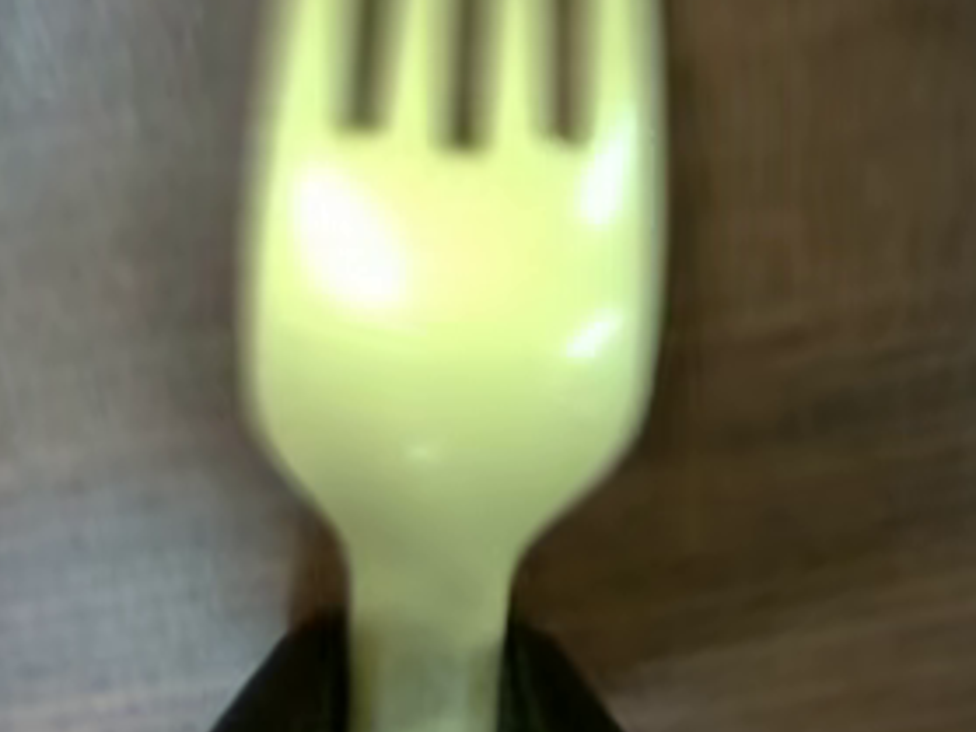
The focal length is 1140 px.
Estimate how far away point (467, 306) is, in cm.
7.7
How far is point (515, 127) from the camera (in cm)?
7.4
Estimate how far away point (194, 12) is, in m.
0.076
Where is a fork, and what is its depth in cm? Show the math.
Pixel: (453, 243)
Endpoints: (244, 302), (656, 323)
Span in pixels = sqrt((656 - 244)^2 + (323 - 302)^2) = 413 px
Real span ≈ 2.9 cm
Depth = focal length * real span / span in pixels = 1140 * 2.9 / 413 = 8.0 cm
